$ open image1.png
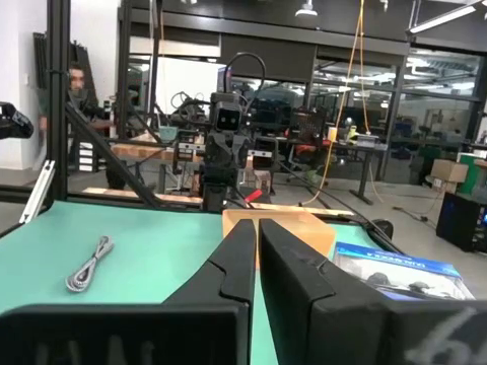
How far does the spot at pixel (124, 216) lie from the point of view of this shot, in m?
0.70
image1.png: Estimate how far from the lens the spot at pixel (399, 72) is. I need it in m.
4.59
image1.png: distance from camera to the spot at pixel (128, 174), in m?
0.73
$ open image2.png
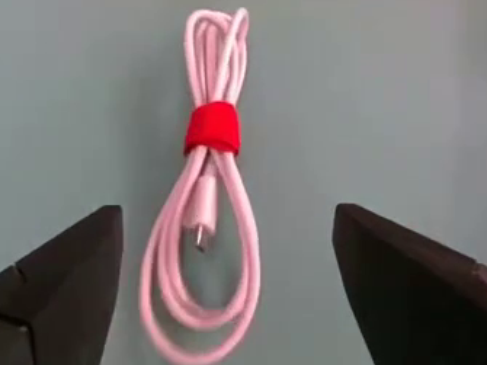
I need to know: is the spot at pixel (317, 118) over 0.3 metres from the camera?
no
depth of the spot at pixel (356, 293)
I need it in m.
0.10
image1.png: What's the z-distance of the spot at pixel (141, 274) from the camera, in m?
0.48
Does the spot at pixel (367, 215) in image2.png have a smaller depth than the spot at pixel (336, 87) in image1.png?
yes
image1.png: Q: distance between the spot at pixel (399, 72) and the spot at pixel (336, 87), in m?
0.91
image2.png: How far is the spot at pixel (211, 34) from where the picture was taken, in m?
0.18
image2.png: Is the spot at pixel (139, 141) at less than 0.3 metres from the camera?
yes
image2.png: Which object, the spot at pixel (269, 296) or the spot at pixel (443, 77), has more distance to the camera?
spot at pixel (443, 77)
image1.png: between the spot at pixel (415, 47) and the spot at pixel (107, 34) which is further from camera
spot at pixel (415, 47)
